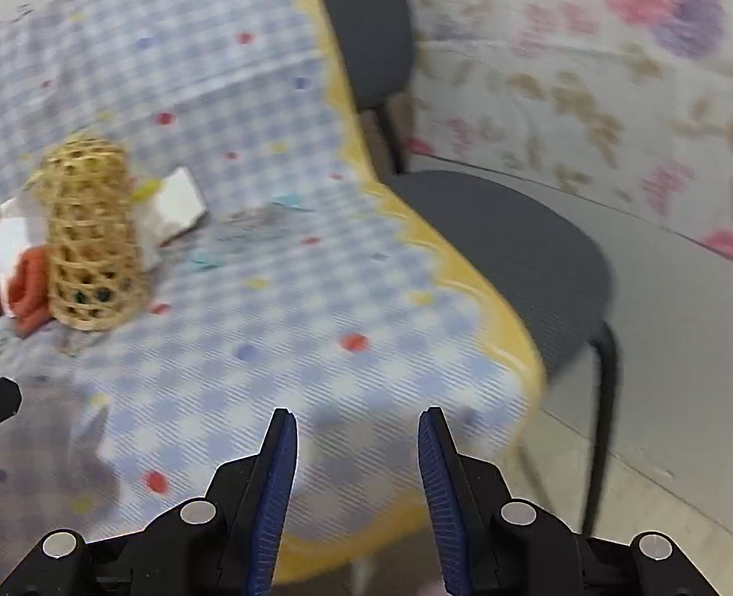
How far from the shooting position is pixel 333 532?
0.744ft

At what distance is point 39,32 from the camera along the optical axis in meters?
0.385

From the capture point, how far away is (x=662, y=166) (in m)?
0.414

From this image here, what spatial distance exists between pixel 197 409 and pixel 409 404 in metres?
0.123

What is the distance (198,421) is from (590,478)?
354 millimetres

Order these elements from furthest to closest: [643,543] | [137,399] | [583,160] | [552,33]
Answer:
[583,160] > [552,33] > [137,399] > [643,543]

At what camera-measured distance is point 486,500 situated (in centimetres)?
8.1

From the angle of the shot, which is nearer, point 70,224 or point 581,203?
point 70,224

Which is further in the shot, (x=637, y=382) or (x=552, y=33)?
(x=637, y=382)

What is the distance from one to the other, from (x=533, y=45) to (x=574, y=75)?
64 mm

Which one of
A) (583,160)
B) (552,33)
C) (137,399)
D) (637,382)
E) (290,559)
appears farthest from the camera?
(637,382)

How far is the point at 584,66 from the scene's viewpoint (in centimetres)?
43.1

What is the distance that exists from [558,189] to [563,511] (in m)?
0.473

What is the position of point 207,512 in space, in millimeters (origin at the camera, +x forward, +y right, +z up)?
(70, -27, -36)

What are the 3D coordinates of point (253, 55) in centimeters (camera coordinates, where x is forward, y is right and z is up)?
(47.1, -12.7, 27.7)

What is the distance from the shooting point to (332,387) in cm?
26.0

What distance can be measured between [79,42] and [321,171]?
34.4cm

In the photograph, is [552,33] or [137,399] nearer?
[137,399]

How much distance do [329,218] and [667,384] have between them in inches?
19.11

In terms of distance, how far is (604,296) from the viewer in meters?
0.296

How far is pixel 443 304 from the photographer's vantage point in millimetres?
301

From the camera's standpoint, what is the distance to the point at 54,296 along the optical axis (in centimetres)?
32.0

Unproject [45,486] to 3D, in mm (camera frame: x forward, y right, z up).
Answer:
(234, -210, -123)
